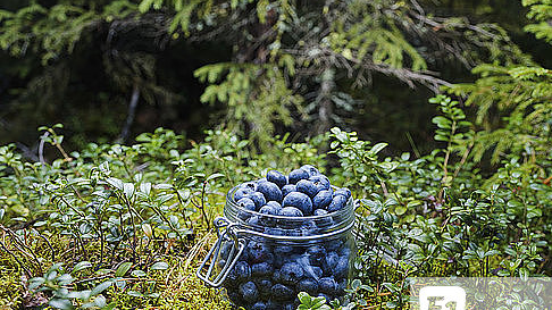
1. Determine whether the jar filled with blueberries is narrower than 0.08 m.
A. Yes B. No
B. No
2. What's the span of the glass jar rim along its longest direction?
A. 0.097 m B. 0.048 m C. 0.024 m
A. 0.097 m
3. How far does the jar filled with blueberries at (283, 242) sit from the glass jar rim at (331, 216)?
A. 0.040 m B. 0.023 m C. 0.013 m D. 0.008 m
A. 0.040 m
